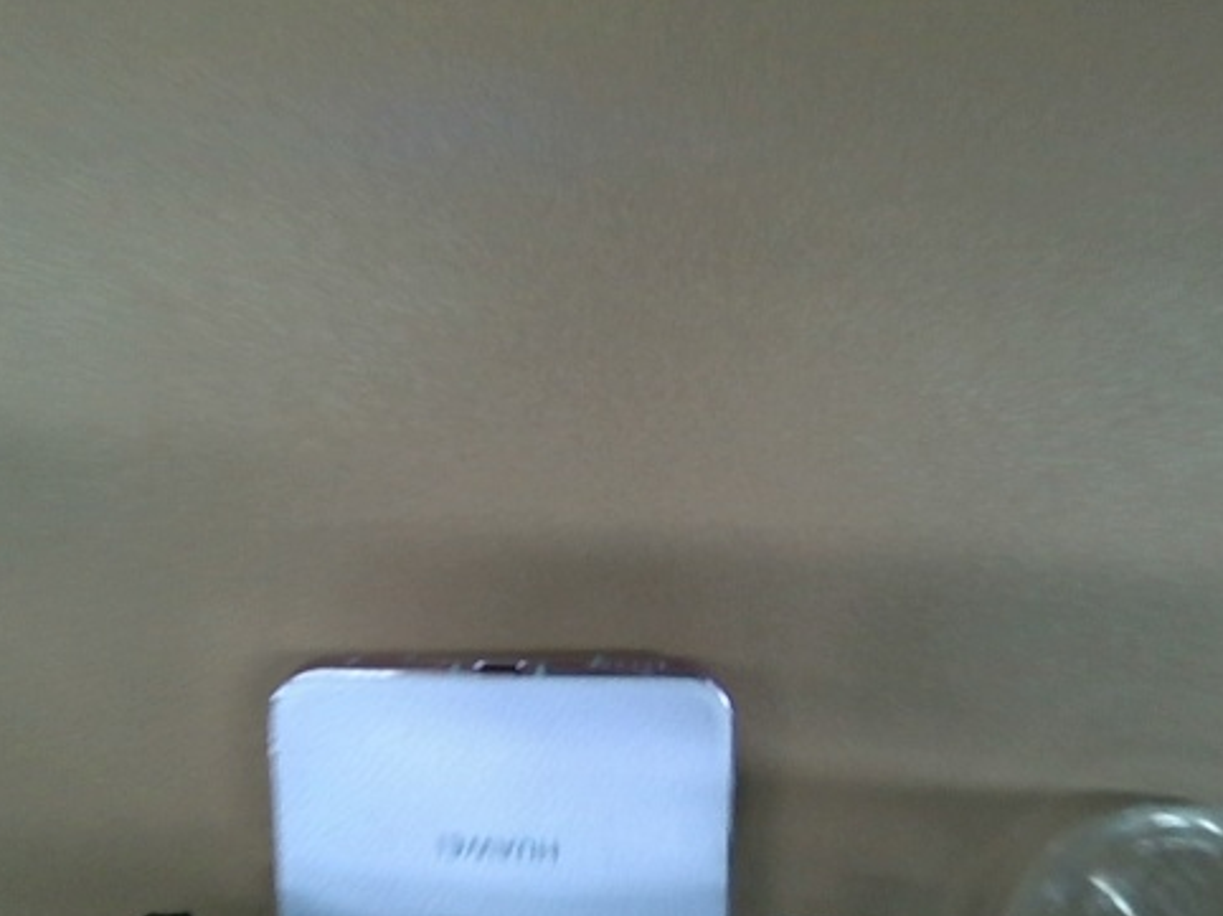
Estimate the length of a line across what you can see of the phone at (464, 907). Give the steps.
Physical size ≈ 7.3 cm
Endpoints: (280, 907), (726, 907)
Size in pixels = 726 − 280 = 446 px
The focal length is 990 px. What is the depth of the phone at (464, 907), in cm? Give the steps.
Distance from the camera = focal length × physical size / size in pixels = 990 × 7.3 / 446 = 16.2 cm
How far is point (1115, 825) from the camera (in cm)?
17.3
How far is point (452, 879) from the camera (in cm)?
16.0
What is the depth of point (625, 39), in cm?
15.5
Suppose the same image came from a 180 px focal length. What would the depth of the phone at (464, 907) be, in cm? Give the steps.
Distance from the camera = focal length × physical size / size in pixels = 180 × 7.3 / 446 = 2.9 cm
